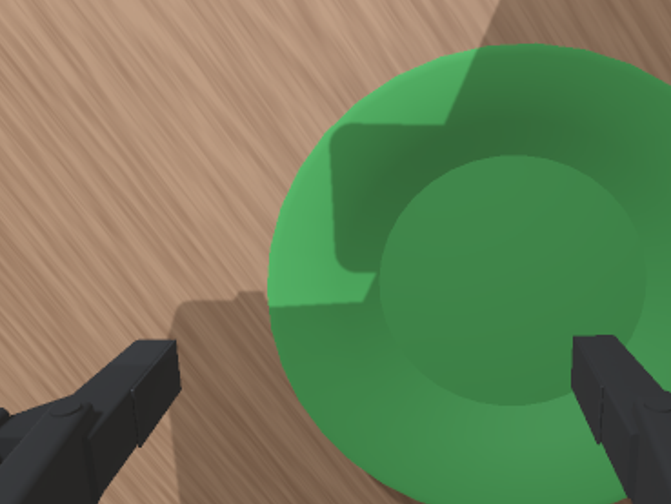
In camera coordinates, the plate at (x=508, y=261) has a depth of 23.5 centimetres.
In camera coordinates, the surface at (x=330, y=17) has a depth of 22.6 centimetres.
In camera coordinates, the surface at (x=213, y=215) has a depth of 25.3 centimetres.
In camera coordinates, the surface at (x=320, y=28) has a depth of 22.7 centimetres.
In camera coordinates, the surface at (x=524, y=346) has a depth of 24.3 centimetres.
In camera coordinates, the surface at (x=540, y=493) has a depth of 24.3 centimetres.
